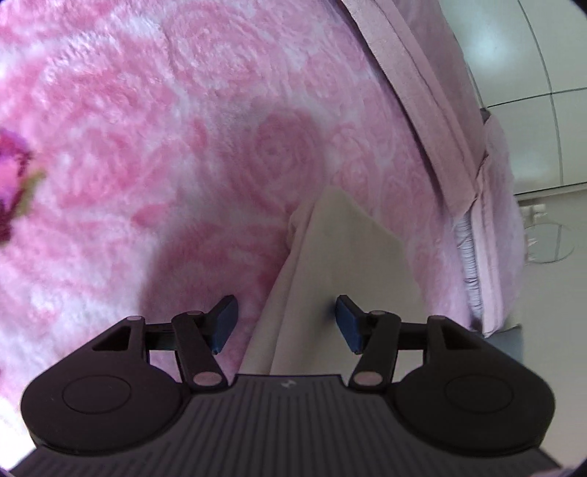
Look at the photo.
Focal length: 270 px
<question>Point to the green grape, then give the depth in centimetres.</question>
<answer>I can't spot any green grape.</answer>
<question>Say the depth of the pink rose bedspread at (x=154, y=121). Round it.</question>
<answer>The pink rose bedspread at (x=154, y=121) lies at roughly 13 centimeters from the camera.</answer>
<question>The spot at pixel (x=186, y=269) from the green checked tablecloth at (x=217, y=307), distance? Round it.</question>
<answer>I don't see any green checked tablecloth in this image.</answer>
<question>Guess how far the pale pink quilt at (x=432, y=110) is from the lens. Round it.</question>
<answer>The pale pink quilt at (x=432, y=110) is at a depth of 41 centimeters.</answer>
